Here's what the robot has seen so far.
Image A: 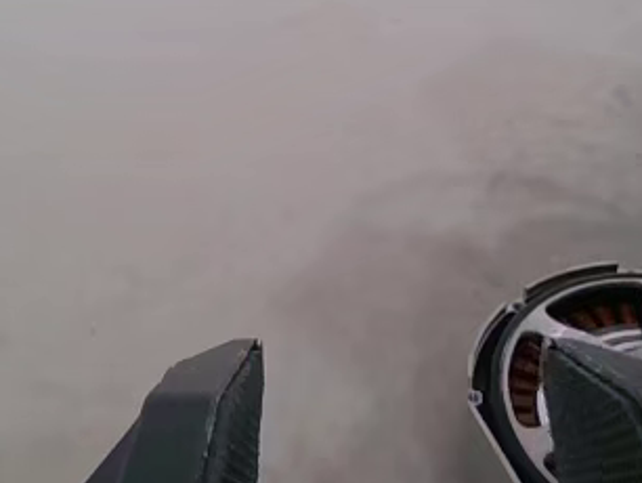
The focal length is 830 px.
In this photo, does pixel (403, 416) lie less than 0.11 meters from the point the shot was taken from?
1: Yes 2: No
2

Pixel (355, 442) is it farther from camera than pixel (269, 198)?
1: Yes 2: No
2

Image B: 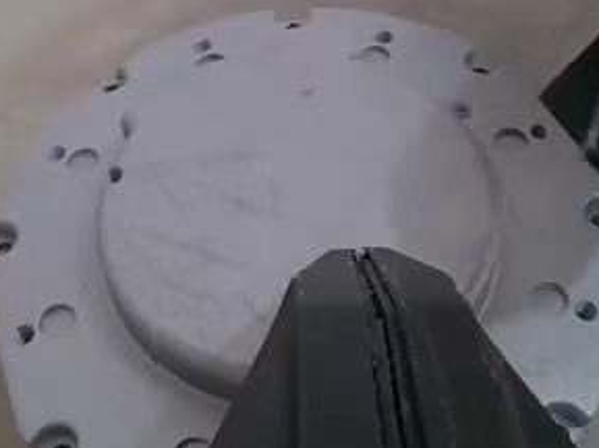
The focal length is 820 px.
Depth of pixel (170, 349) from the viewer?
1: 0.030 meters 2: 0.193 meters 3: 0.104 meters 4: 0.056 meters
3

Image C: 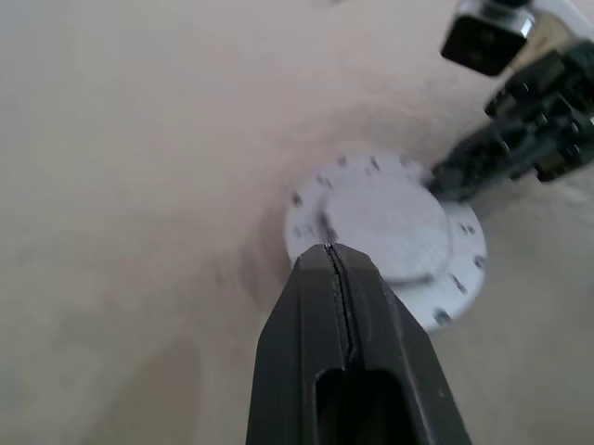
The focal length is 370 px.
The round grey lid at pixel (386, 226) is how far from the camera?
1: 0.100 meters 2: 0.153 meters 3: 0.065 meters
2

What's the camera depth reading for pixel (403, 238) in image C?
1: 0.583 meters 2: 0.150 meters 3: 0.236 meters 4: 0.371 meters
2

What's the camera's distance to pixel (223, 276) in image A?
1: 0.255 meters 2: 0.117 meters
1

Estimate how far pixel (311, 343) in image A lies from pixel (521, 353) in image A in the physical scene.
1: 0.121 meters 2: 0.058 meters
2

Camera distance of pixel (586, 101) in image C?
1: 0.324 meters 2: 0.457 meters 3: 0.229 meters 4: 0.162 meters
4

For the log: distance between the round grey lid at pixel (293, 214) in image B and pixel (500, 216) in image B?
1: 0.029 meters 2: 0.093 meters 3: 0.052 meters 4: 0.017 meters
1

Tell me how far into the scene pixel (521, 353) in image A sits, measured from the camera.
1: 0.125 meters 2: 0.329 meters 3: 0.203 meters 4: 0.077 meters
3

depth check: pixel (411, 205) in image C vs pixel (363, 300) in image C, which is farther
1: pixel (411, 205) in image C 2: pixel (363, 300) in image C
1

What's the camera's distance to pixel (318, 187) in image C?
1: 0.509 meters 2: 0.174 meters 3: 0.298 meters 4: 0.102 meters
2

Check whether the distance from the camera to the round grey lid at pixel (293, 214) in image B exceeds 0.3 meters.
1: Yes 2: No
2

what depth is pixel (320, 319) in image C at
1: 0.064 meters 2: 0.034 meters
1

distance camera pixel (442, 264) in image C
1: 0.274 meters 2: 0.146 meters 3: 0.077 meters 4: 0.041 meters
2

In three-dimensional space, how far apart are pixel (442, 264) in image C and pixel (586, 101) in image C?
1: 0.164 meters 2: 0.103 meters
2

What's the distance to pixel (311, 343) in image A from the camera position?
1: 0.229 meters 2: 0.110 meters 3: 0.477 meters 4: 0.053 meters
1

